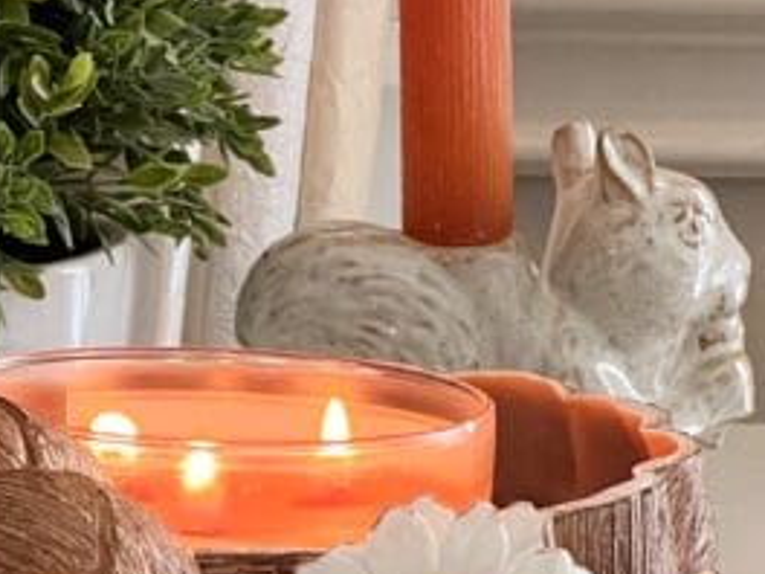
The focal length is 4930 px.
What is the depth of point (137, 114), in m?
1.041
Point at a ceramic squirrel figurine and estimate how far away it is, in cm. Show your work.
Location: (546, 314)
Edges: (244, 291), (743, 291)
Size in the image = 743 - 244 = 499 px
Physical size ≈ 10.9 cm
Distance from the camera = focal length * physical size / size in the image = 4930 * 10.9 / 499 = 107.7 cm
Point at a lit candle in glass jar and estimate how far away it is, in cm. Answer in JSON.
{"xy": [259, 436], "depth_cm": 97.3}
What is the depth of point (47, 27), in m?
1.037
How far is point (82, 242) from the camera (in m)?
1.072
